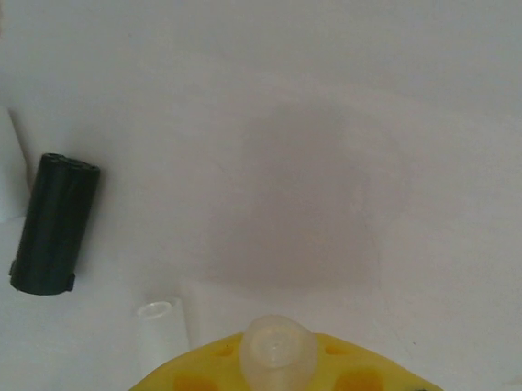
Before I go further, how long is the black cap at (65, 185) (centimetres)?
Lengthwise, the black cap at (65, 185) comes in at around 3.8 cm.
